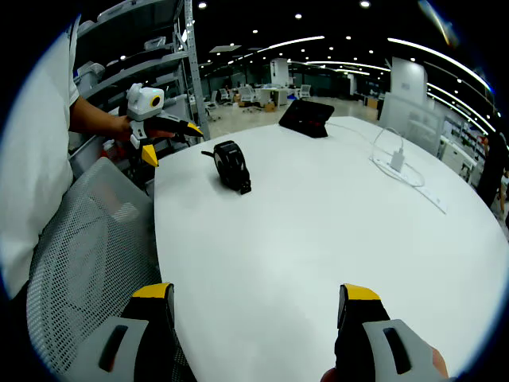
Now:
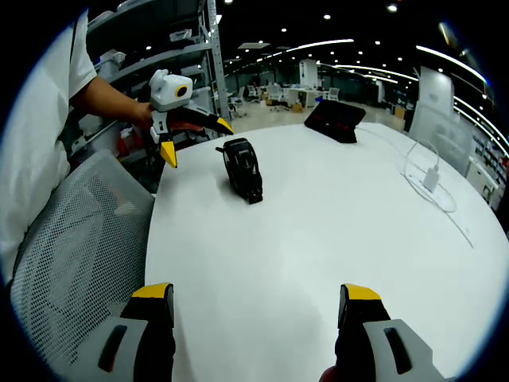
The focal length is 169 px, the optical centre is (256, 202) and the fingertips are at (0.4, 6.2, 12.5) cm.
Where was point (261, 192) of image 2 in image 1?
[249, 184]
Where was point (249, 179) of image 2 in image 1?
[238, 174]
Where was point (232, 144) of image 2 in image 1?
[222, 146]
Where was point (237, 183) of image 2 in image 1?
[228, 178]
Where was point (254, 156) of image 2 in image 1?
[241, 155]
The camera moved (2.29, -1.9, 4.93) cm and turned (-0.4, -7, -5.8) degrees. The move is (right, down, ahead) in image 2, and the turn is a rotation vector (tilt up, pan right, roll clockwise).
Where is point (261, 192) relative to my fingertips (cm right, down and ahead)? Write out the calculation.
Same point in image 1: (249, 184)
Lens distortion: small
With the camera's turn undone = (249, 184) rotated by (0.4, 7, 5.8) degrees = (272, 183)
Disparity in x = 272 - 261 = 11 px
Pixels from centre = 272 - 256 = 16 px
Depth = (focal length * move right - pixels from centre * move ahead) / disparity = (169 * 2.29 - 16 * 4.93) / 11 = (387.01 - 78.88) / 11 = 308.13 / 11 = 28.0 cm
Right of the camera = (x - centre x) * depth / focal length = (261 - 256) * 28.0 / 169 = 0.8 cm
Down from the camera = (y - centre y) * depth / focal length = (192 - 202) * 28.0 / 169 = -1.7 cm
Offset = (right, down, depth) - fingertips = (0.8, -1.7, 28.0) - (0.4, 6.2, 12.5) = (0.4, -7.9, 15.5) cm
Between the fingers? no
